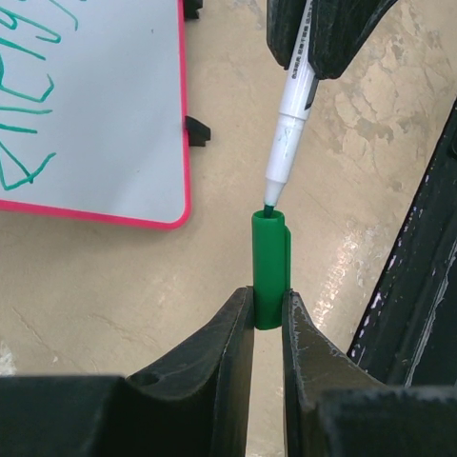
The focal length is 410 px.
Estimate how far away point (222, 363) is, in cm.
8.2
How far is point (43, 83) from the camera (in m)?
0.286
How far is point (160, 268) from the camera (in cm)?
36.4
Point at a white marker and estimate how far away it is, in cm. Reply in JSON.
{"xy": [302, 81], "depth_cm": 12.2}
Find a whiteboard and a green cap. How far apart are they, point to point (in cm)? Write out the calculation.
Whiteboard: pixel (32, 86), depth: about 28.0 cm
Green cap: pixel (270, 232), depth: about 13.4 cm
Offset across the image: about 20.0 cm
Depth offset = 28.0 - 13.4 = 14.6 cm
Straight-line distance = sqrt(offset across the image^2 + depth offset^2) = sqrt(20.0^2 + 14.6^2) = 24.8 cm
